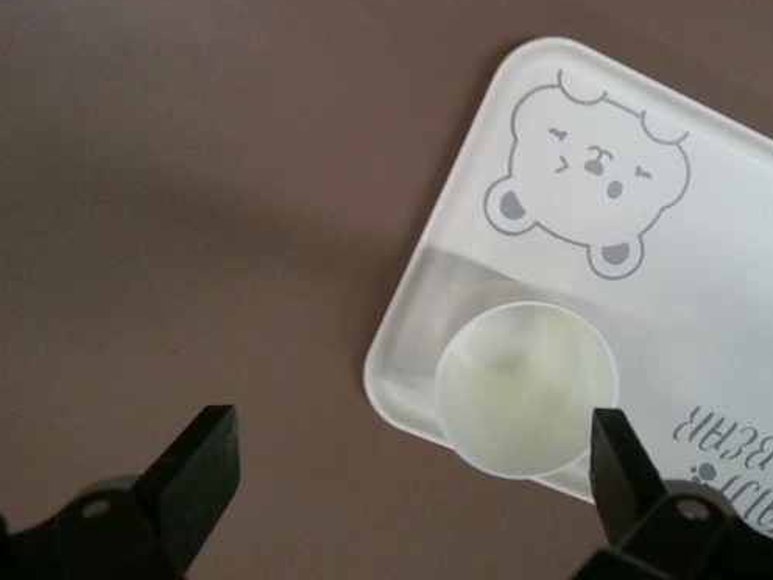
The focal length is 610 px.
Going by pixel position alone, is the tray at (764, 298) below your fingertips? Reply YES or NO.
NO

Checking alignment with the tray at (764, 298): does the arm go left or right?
right

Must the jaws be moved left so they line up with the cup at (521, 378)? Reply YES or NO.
NO

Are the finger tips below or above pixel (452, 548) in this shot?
above

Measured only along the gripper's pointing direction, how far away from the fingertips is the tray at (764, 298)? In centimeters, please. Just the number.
17.3

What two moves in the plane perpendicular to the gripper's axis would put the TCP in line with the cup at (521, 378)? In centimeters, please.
right 4.8; down 4.2

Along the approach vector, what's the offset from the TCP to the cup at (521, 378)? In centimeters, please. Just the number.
16.2

